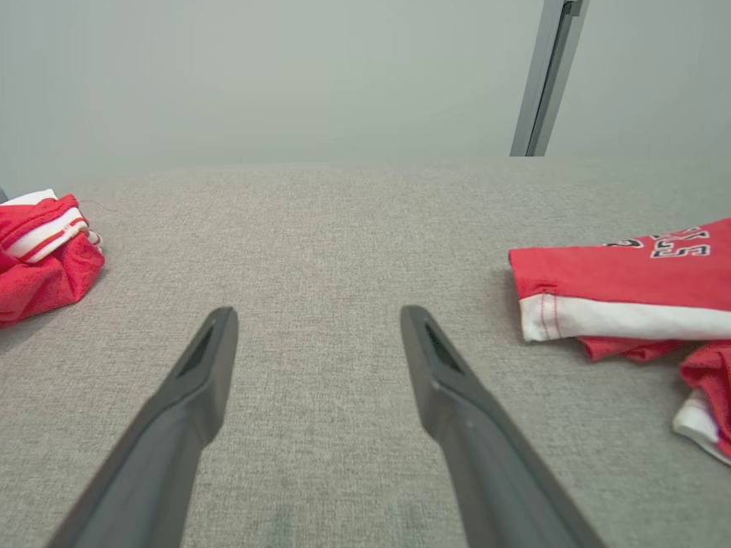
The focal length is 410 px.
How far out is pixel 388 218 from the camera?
31.2 cm

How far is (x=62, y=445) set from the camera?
0.535ft

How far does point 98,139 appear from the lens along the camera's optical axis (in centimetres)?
65.6

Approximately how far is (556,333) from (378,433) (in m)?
0.099

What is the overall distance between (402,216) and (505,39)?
19.06 inches

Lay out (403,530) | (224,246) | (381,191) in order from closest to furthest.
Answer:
(403,530), (224,246), (381,191)

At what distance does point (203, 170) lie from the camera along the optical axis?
0.396 meters

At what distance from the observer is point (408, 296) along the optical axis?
23.7 cm

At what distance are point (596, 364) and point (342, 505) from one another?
137 mm

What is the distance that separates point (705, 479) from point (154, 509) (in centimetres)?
20.0

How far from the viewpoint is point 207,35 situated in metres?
0.590

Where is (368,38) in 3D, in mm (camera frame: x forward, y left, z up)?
(616, -3, 351)

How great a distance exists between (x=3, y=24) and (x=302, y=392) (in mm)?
749

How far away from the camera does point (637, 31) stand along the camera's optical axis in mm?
646

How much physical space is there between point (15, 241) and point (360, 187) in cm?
24.9

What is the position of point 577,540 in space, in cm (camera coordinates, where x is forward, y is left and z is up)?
(5.4, -2.8, -3.5)

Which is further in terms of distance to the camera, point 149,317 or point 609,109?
point 609,109

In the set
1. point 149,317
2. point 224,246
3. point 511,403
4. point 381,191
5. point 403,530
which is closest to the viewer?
point 403,530

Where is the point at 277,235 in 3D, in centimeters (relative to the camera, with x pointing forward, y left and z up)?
(29.2, 6.3, 2.8)

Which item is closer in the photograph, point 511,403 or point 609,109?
point 511,403

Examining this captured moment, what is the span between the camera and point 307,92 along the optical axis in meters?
0.650

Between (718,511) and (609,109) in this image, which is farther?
(609,109)

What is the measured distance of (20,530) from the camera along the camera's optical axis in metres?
0.138
